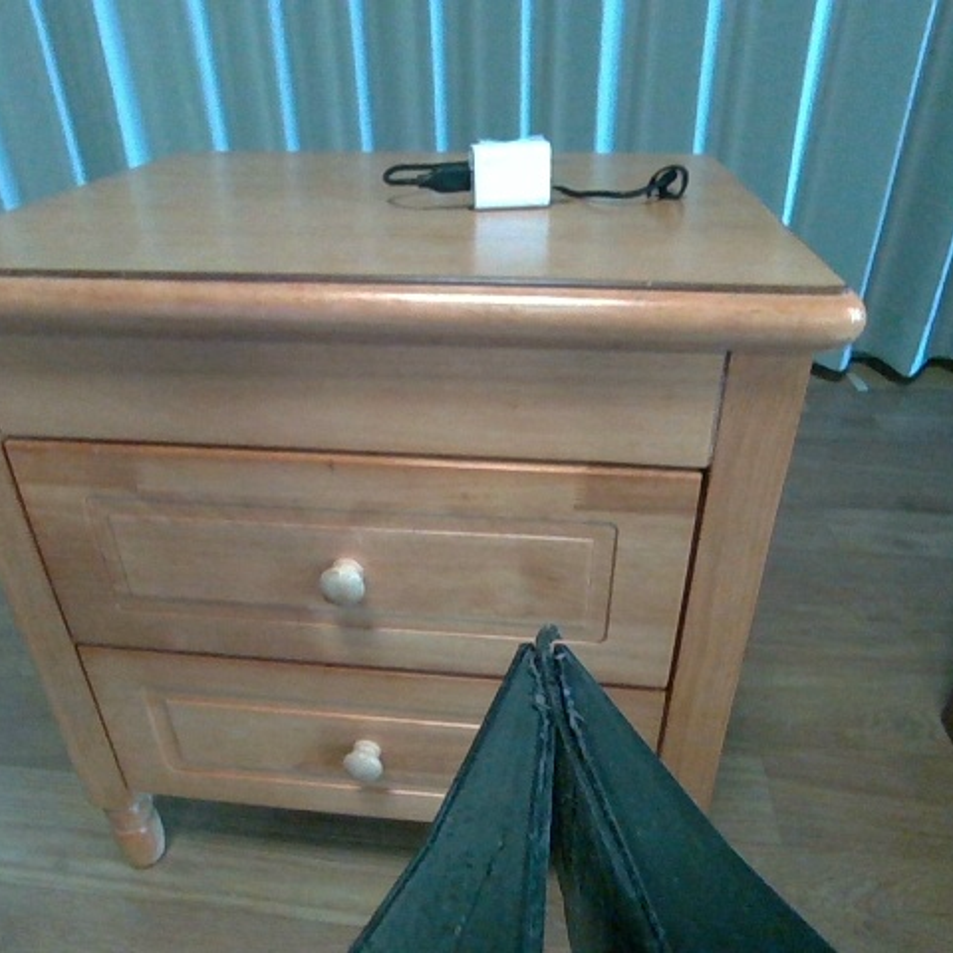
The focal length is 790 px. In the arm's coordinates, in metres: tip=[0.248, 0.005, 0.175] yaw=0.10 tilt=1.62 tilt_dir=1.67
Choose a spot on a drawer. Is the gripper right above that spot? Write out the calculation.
Drawer: at (177, 546)
Where the gripper would land: below the image
Offset right in the image: about -0.174 m
Offset up in the image: about 0.305 m
Image right, in the arm's axes = (cos(yaw), sin(yaw)) = (cos(0.10), sin(0.10)) = (0.995, 0.100)
Image up, in the arm's axes = (-sin(yaw), cos(yaw)) = (-0.100, 0.995)
Move = offset right * image right + offset up * image up = -0.174 * (0.995, 0.100) + 0.305 * (-0.100, 0.995) = (-0.204, 0.286) m
Target = tip + move = (0.248, 0.005) + (-0.204, 0.286) = (0.044, 0.291) m
Length of the move = sqrt((-0.204)^2 + 0.286^2) = 0.351 m
Lined up (within 0.02 m)? 0.351 >= 0.02, so no
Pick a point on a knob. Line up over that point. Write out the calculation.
Knob: at (364, 765)
Where the gripper would land: below the image
Offset right in the image: about -0.080 m
Offset up in the image: about 0.290 m
Image right, in the arm's axes = (cos(yaw), sin(yaw)) = (cos(0.10), sin(0.10)) = (0.995, 0.100)
Image up, in the arm's axes = (-sin(yaw), cos(yaw)) = (-0.100, 0.995)
Move = offset right * image right + offset up * image up = -0.080 * (0.995, 0.100) + 0.290 * (-0.100, 0.995) = (-0.109, 0.281) m
Target = tip + move = (0.248, 0.005) + (-0.109, 0.281) = (0.139, 0.286) m
Length of the move = sqrt((-0.109)^2 + 0.281^2) = 0.301 m
Lined up already (within 0.02 m)? 0.301 >= 0.02, so no
